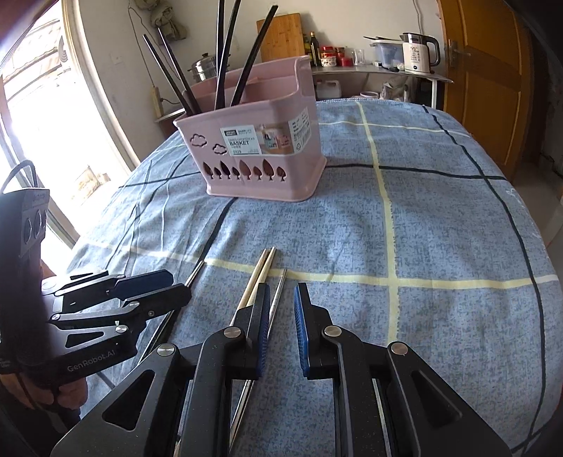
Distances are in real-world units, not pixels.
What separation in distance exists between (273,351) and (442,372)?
11.6 cm

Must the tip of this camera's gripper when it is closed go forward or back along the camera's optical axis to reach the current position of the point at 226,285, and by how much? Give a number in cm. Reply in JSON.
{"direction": "forward", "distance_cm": 4.2}

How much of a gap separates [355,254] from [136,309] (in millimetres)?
160

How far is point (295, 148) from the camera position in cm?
18.3

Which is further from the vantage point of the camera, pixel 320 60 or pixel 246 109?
pixel 320 60

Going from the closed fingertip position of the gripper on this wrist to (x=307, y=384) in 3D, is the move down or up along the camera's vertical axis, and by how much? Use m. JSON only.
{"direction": "down", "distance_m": 0.054}

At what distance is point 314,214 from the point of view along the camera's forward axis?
20.2 cm

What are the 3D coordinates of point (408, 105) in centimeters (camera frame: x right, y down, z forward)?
(28.8, -29.3, 35.7)

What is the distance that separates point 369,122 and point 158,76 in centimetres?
154.2

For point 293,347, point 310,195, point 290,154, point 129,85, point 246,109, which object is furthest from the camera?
point 129,85

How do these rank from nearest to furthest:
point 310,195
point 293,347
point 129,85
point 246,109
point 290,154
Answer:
point 293,347, point 246,109, point 290,154, point 310,195, point 129,85

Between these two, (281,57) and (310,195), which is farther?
(281,57)

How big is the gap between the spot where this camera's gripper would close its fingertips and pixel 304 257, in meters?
0.052

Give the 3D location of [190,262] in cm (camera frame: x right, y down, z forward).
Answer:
(-8.7, 2.6, 19.6)

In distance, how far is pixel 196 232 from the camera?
0.728 feet

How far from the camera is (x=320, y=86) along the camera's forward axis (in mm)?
1133

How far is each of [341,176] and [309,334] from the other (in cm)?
19.6

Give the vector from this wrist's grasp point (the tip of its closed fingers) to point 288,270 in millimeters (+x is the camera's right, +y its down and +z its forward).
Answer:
(5, -9, 39)

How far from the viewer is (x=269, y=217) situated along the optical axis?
0.212 meters

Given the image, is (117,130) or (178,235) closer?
(178,235)

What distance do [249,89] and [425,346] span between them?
26.9cm

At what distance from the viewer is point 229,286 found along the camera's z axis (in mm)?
170

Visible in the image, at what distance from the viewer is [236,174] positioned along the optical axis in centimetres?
23.4

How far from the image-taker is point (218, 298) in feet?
0.538

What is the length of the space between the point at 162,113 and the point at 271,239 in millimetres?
1516

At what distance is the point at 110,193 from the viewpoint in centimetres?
228.7

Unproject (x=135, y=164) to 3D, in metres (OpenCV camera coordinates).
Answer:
(-0.966, -0.479, 1.153)
